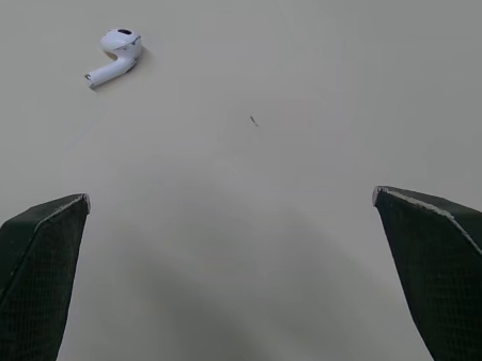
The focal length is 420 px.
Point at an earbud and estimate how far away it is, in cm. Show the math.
Location: (121, 43)
Endpoints: (106, 81), (128, 30)
Span in the image = √((128 - 106)² + (81 - 30)²) = 56 px
Physical span ≈ 2.5 cm
Depth = focal length × physical span / span in the image = 420 × 2.5 / 56 = 18.8 cm
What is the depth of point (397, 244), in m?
0.093
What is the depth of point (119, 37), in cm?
18.7
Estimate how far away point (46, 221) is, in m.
0.078
